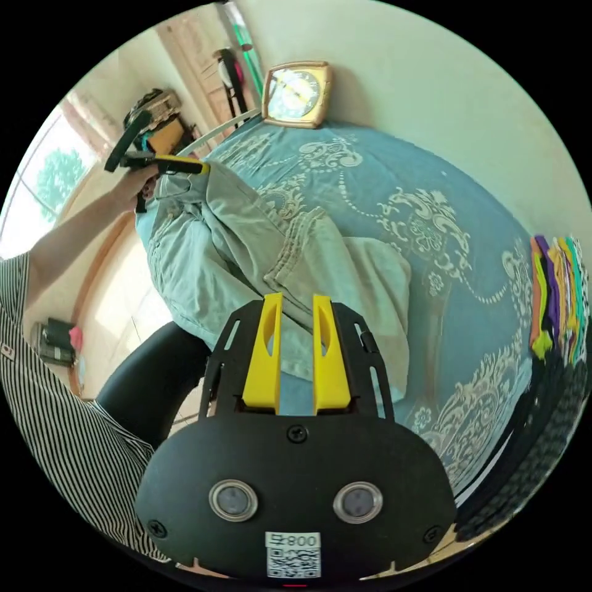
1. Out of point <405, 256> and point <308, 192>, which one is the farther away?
Point <308, 192>
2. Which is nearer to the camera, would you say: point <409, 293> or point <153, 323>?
Point <409, 293>
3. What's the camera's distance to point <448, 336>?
260 mm
